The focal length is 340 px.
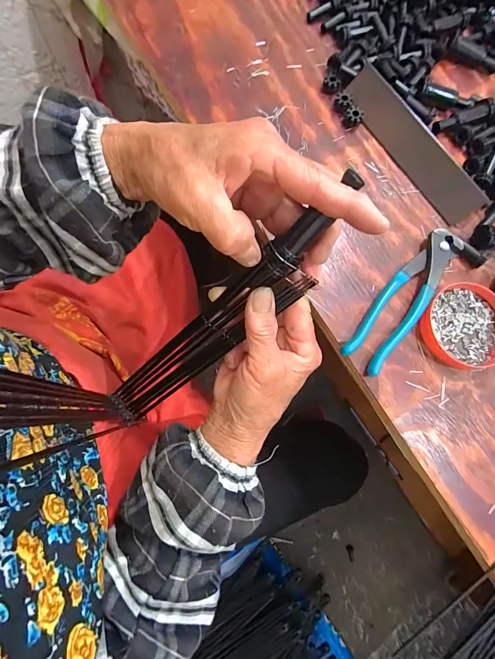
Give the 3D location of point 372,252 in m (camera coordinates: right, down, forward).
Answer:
(0.125, -0.078, 0.340)

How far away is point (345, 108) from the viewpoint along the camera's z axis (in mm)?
369

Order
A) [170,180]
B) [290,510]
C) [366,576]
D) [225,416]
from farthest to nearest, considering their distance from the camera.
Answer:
1. [366,576]
2. [290,510]
3. [225,416]
4. [170,180]

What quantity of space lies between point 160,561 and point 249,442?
10.6 cm

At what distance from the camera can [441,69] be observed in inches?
16.00

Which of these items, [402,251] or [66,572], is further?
[402,251]

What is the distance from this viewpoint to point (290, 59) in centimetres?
39.1

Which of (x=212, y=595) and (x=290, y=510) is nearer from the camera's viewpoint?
(x=212, y=595)

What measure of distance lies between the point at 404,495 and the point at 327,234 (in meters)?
1.084

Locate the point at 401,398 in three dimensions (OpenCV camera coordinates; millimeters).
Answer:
(138, 62, 303)

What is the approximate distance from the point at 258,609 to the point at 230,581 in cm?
8.5

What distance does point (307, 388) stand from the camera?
1.141 metres

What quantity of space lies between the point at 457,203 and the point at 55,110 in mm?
372

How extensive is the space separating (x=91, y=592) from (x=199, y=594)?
9.0cm

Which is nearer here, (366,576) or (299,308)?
(299,308)

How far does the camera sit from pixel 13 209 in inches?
8.96

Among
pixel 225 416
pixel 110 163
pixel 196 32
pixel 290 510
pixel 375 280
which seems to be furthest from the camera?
pixel 290 510

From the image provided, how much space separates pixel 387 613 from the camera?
0.920 m

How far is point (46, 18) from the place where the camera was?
1.985 feet

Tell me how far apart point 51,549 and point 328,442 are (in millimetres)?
439

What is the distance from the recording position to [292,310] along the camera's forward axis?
24.9cm

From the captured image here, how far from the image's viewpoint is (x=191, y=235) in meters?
0.589

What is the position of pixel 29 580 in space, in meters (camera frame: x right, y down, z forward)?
(-0.111, 0.128, 0.168)
